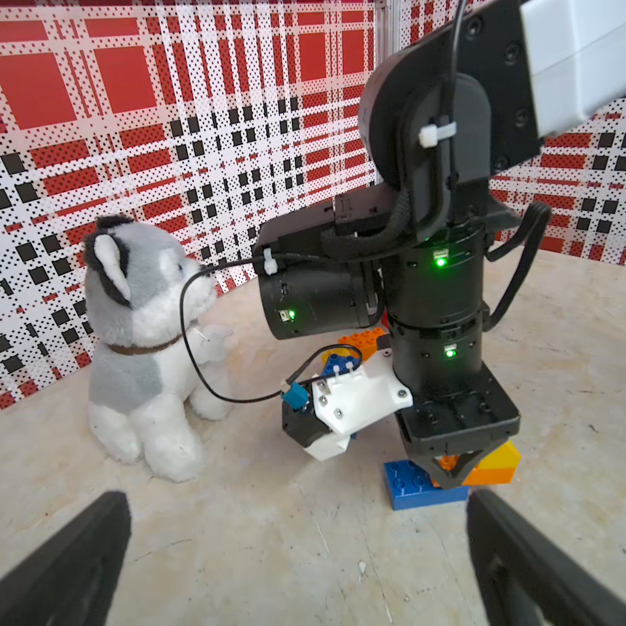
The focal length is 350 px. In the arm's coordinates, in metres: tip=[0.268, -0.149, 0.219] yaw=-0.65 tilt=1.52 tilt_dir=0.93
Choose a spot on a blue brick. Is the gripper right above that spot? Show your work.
Blue brick: pixel (408, 481)
Spot straight below the gripper: below the image
Error right in the image: about 0.071 m
Error up in the image: about 0.136 m
Image right, in the arm's axes = (cos(yaw), sin(yaw)) = (cos(-0.65), sin(-0.65)) = (0.796, -0.605)
Image up, in the arm's axes = (-sin(yaw), cos(yaw)) = (0.605, 0.796)
Move = error right * image right + error up * image up = 0.071 * (0.796, -0.605) + 0.136 * (0.605, 0.796) = (0.139, 0.065) m
Goal = tip + move = (0.268, -0.149) + (0.139, 0.065) = (0.407, -0.084) m
Length of the move = sqrt(0.139^2 + 0.065^2) = 0.153 m
Lined up (within 0.02 m)? 0.153 >= 0.02, so no
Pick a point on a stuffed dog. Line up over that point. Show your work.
Stuffed dog: pixel (144, 379)
Spot straight below the gripper: below the image
Error right in the image: about -0.158 m
Error up in the image: about 0.198 m
Image right, in the arm's axes = (cos(yaw), sin(yaw)) = (cos(-0.65), sin(-0.65)) = (0.796, -0.605)
Image up, in the arm's axes = (-sin(yaw), cos(yaw)) = (0.605, 0.796)
Move = error right * image right + error up * image up = -0.158 * (0.796, -0.605) + 0.198 * (0.605, 0.796) = (-0.006, 0.253) m
Goal = tip + move = (0.268, -0.149) + (-0.006, 0.253) = (0.262, 0.104) m
Length of the move = sqrt((-0.006)^2 + 0.253^2) = 0.253 m
Already lined up (within 0.02 m)? 0.253 >= 0.02, so no
